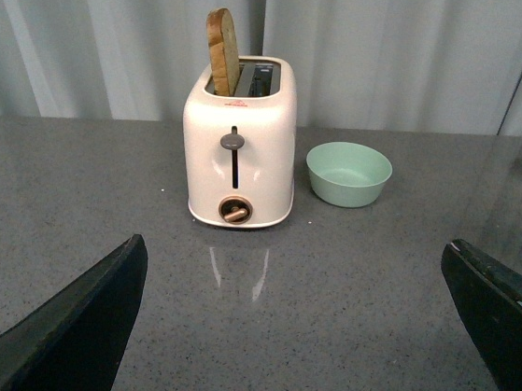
<question>Assuming grippers parked at each side edge of the image and the closer one picks things up, will the right gripper pick up the mint-green bowl at (348,174)?
Options: no | yes</question>
<answer>yes</answer>
<question>Dragging the mint-green bowl at (348,174) to the right in the image: away from the centre or toward the centre?
Options: away from the centre | toward the centre</question>
<answer>away from the centre</answer>
